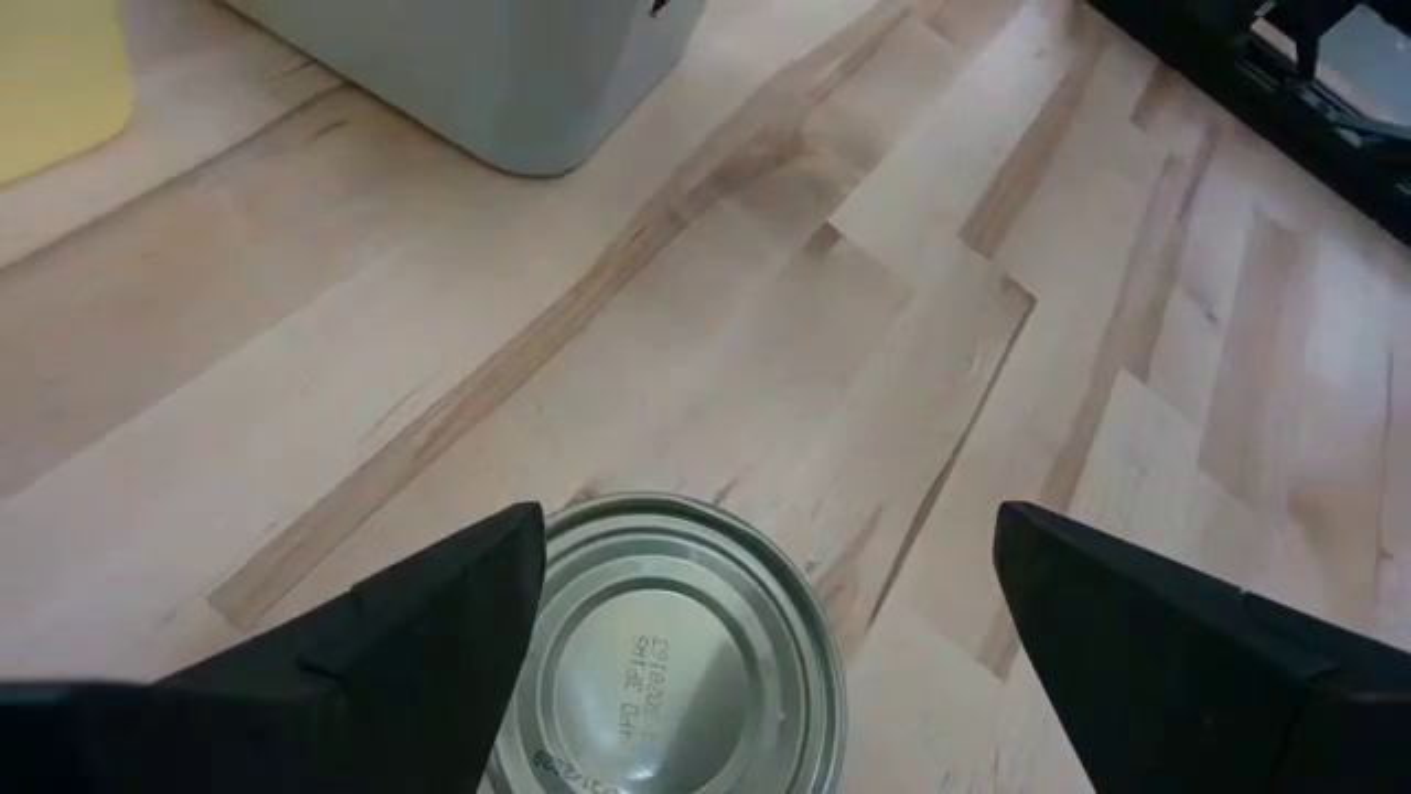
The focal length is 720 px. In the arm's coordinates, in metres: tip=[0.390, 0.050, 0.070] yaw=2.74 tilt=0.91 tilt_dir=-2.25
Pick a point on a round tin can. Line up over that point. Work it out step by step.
Round tin can: pixel (677, 693)
Spot straight below the gripper: (639, 636)
Error right in the image ≈ 0.010 m
Error up in the image ≈ -0.013 m
Image right, in the arm's axes = (cos(yaw), sin(yaw)) = (cos(2.74), sin(2.74)) = (-0.920, 0.391)
Image up, in the arm's axes = (-sin(yaw), cos(yaw)) = (-0.391, -0.920)
Move = error right × image right + error up × image up = 0.010 × (-0.920, 0.391) + (-0.013) × (-0.391, -0.920) = (-0.004, 0.016) m
New position = tip + move = (0.390, 0.050) + (-0.004, 0.016) = (0.386, 0.066) m
Length of the move = √((-0.004)² + 0.016²) = 0.016 m
Lined up to begin with (within 0.02 m)? 0.016 < 0.02, so yes
